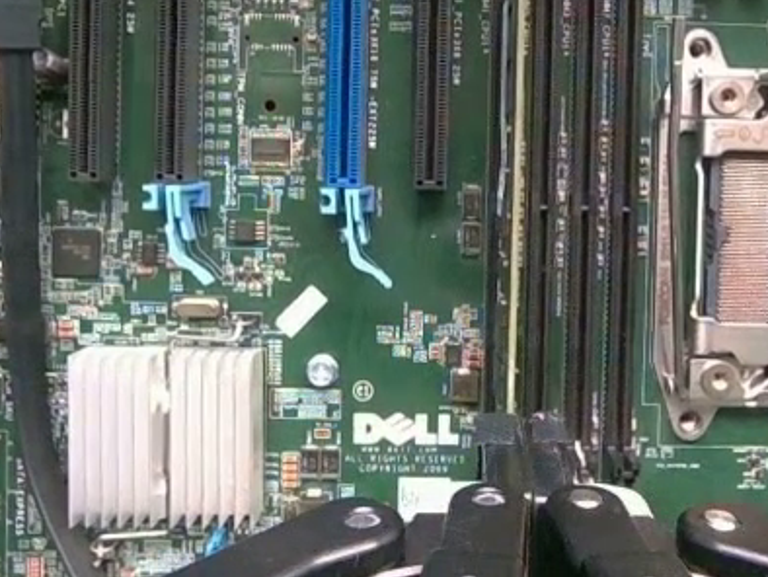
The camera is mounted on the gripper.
Prompt: Give me the width of the heatsink at [164, 423], please. Reply in plain English.
Response: The real width of the heatsink at [164, 423] is roughly 0.045 m.

Prompt: distance from the heatsink at [164, 423] to the motherboard at [494, 63]? Reply in plain English.
Response: The 3D distance between the heatsink at [164, 423] and the motherboard at [494, 63] comes to 0.118 m.

